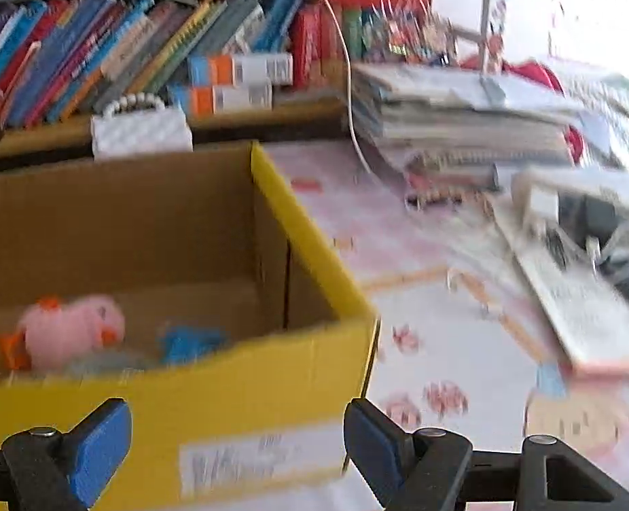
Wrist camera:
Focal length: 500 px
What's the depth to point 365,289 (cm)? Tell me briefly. The camera sees point 365,289 at a depth of 43.5 centimetres.
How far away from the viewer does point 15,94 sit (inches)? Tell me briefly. In camera coordinates, point 15,94 has a depth of 24.4 inches.
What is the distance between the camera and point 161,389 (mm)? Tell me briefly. In camera coordinates, point 161,389 has a depth of 191 millimetres.
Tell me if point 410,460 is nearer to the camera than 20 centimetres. yes
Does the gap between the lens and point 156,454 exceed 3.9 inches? yes
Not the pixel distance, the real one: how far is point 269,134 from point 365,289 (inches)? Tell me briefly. The vector from point 269,134 to point 365,289 has a length of 15.4 inches.
